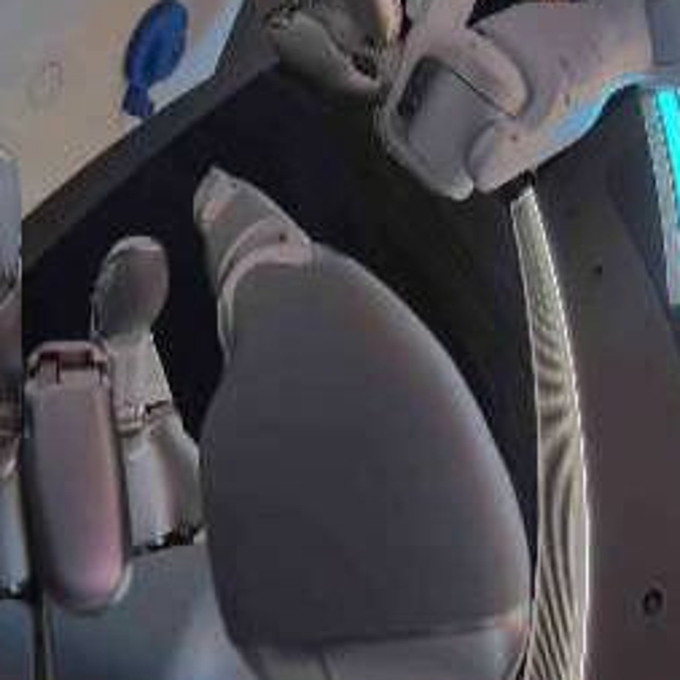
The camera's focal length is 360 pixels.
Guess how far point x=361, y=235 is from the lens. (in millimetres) 1308
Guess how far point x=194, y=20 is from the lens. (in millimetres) 242
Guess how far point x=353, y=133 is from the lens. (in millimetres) 1571
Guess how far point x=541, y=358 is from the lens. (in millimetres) 1761
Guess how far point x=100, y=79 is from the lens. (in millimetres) 175
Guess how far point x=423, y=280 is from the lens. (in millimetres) 1460
